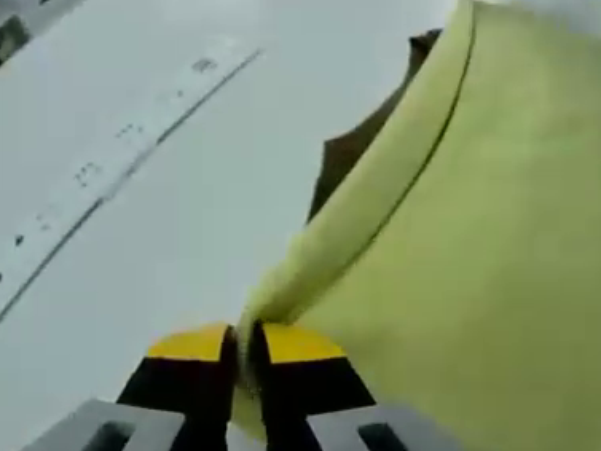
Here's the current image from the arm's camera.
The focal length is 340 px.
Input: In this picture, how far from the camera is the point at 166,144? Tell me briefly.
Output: Its depth is about 8.0 inches.
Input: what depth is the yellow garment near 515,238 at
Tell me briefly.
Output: The depth is 5.1 inches.
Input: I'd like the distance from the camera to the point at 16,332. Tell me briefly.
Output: It's 5.8 inches away.
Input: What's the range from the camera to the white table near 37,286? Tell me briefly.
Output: It's 6.4 inches away.
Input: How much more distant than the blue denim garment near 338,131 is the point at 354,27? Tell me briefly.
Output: I don't see a blue denim garment.
